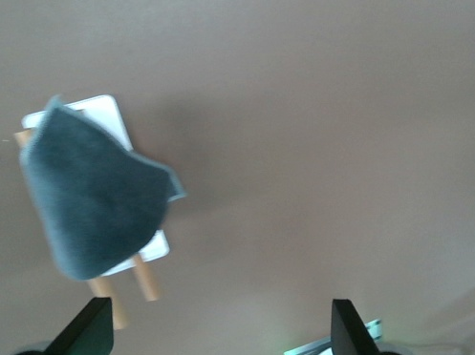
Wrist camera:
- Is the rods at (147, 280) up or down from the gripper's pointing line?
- down
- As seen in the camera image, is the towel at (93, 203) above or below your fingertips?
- above
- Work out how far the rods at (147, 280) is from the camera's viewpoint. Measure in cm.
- 43.7 cm
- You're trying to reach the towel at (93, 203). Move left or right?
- left
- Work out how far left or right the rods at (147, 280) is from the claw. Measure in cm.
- 10.8 cm left
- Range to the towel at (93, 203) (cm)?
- 36.4 cm
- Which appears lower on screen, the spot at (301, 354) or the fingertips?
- the spot at (301, 354)
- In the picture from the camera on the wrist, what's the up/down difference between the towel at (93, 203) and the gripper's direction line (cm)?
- 0.6 cm up
